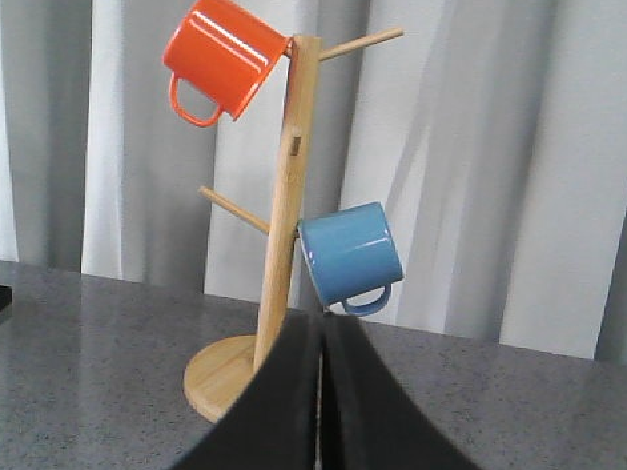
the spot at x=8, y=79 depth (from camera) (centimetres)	64.5
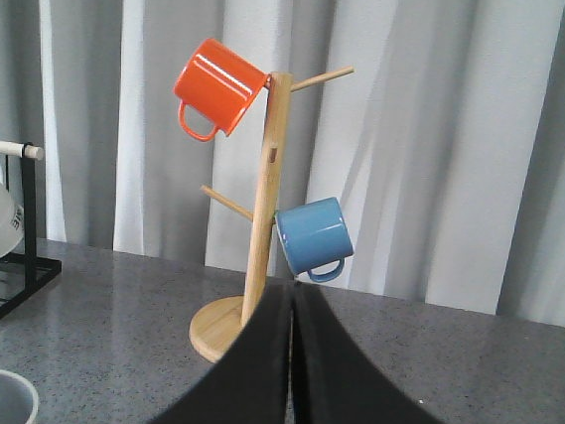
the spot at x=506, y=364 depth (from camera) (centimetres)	56.7
